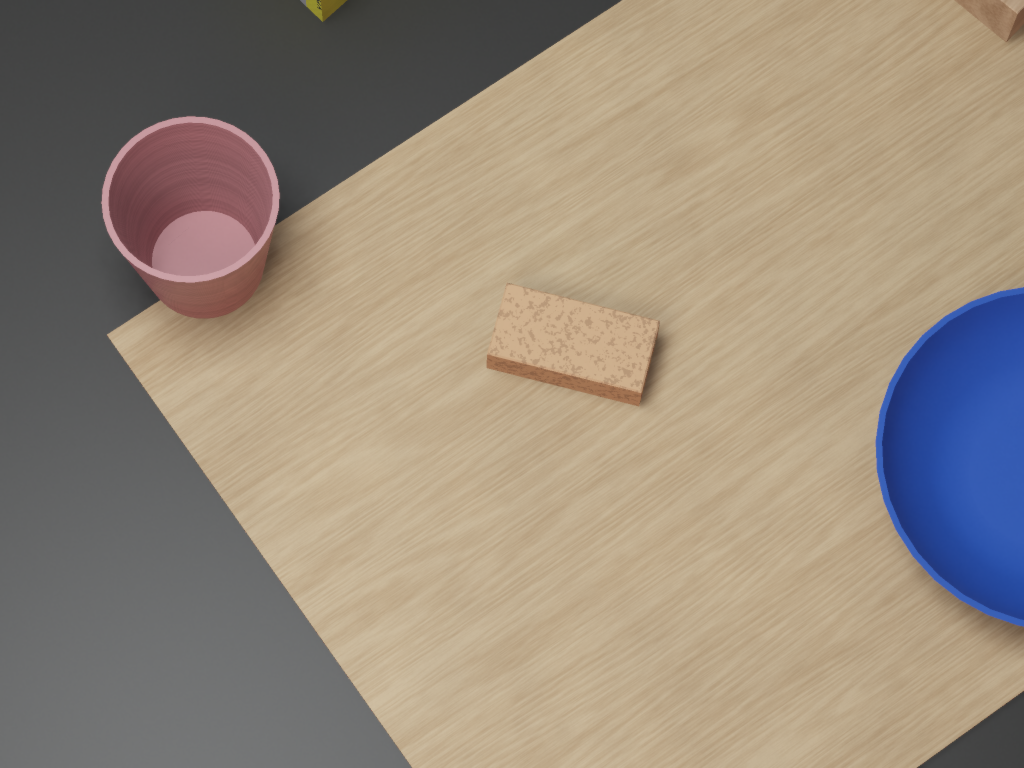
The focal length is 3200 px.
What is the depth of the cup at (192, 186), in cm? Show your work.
True size: about 9.1 cm
Edges: (164, 303), (210, 118)
Size in the image = sqrt((210 - 164)^2 + (303 - 118)^2) = 191 px
Distance from the camera = focal length * true size / size in the image = 3200 * 9.1 / 191 = 152.5 cm
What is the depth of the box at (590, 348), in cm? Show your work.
True size: about 7.4 cm
Edges: (495, 325), (649, 363)
Size in the image = sqrt((649 - 495)^2 + (363 - 325)^2) = 159 px
Distance from the camera = focal length * true size / size in the image = 3200 * 7.4 / 159 = 148.9 cm
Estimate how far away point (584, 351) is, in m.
1.490
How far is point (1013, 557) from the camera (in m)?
1.482
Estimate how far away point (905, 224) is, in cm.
153.6
